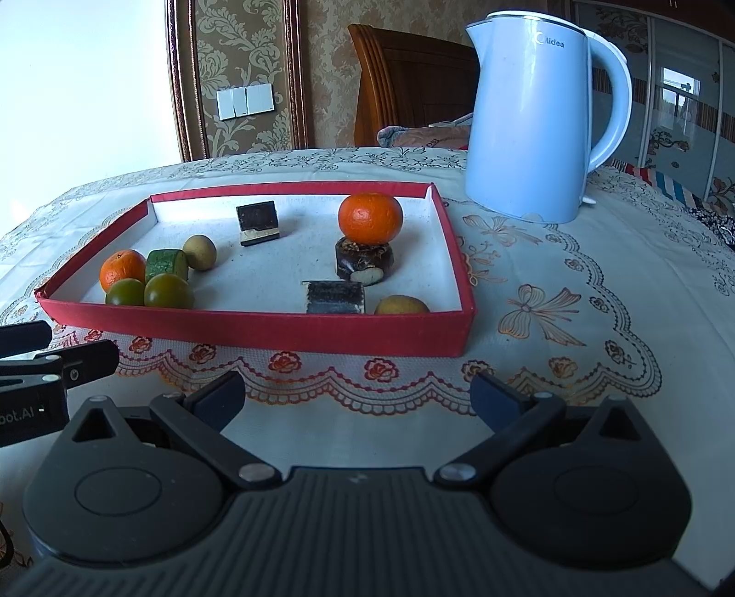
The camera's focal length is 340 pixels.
To slide the orange at column 371, row 218 away from the tall pale-blue electric kettle, which way do I push it, right or left, from the camera's view? left
If you cut the photo vertically between the tall pale-blue electric kettle and the orange at column 371, row 218, would the orange at column 371, row 218 be on the right-hand piece? no
